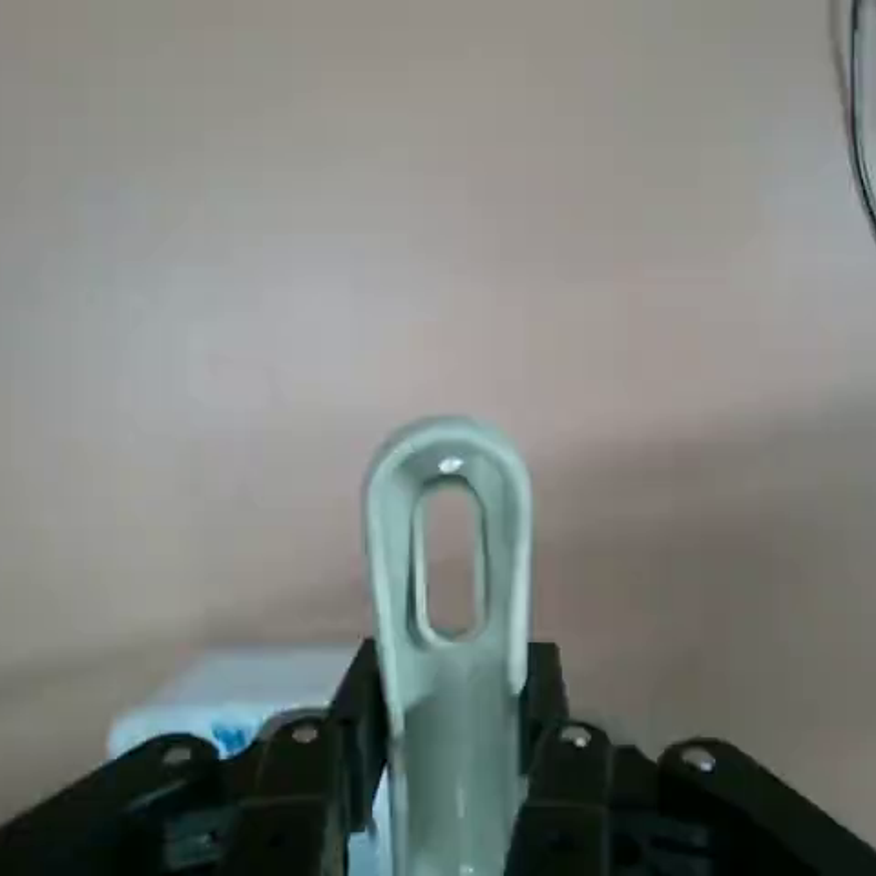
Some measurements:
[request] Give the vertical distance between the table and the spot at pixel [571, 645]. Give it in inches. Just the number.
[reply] 0.0
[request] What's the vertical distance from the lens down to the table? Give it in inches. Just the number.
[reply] 19.3
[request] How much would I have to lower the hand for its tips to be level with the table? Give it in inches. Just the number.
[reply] 13.4
